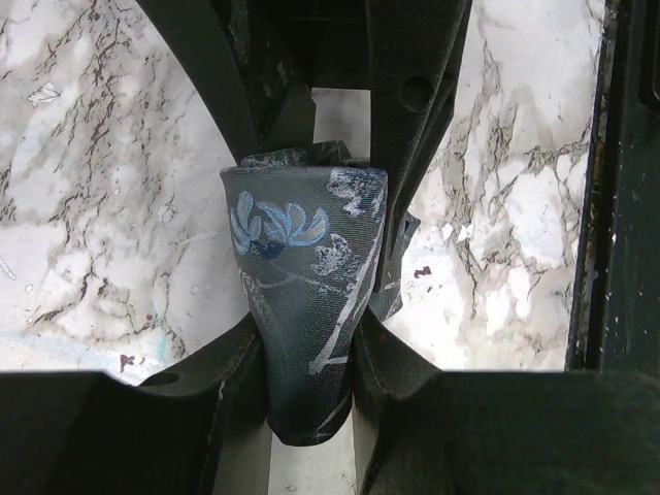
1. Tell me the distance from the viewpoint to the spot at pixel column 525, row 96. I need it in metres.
0.237 m
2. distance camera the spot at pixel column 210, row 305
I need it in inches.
6.8 in
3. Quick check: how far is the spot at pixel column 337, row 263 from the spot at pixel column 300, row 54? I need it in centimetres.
8.5 cm
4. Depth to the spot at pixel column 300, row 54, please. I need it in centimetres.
14.0 cm
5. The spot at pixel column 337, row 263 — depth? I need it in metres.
0.096 m
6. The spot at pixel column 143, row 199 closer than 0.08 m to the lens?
no
